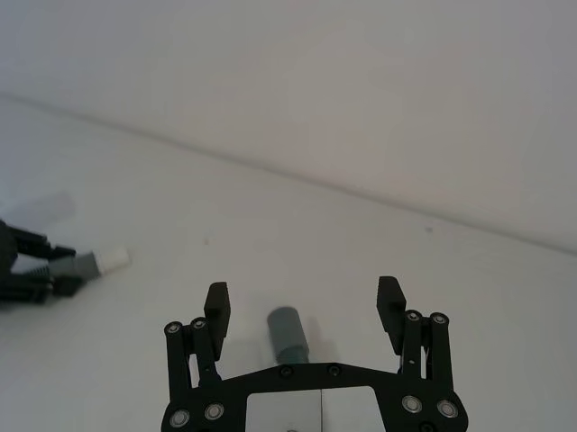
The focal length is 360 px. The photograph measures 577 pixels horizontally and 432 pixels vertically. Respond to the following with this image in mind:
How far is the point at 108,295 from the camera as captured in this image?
12.86 inches

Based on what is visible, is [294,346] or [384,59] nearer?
[294,346]

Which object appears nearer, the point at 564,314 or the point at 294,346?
the point at 294,346

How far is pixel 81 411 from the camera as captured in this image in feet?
0.814

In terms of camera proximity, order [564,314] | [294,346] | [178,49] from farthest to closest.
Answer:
[178,49]
[564,314]
[294,346]

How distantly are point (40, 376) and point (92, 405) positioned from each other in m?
0.052

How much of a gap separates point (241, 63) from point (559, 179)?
14.84 inches

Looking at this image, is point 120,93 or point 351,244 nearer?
point 351,244

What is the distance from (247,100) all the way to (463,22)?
0.252 m

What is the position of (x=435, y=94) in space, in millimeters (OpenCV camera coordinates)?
(156, -127, 369)

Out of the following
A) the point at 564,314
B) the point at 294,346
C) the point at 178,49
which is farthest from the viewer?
the point at 178,49

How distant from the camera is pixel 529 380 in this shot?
296 millimetres

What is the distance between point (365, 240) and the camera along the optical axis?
40.7cm

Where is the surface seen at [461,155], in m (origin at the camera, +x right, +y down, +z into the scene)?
(0.197, -0.069, 0.400)

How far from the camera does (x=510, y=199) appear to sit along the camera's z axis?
0.408m

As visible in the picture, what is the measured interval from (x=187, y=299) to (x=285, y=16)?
0.304 metres

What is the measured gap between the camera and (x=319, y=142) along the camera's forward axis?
0.459m

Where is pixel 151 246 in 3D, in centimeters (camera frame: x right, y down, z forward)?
(-14.4, 3.2, 38.0)

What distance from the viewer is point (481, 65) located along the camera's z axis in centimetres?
33.7

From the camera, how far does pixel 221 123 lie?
1.620ft

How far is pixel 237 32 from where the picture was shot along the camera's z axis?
401mm

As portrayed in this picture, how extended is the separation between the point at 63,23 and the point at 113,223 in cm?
29.6

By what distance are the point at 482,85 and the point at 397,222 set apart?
0.171 m
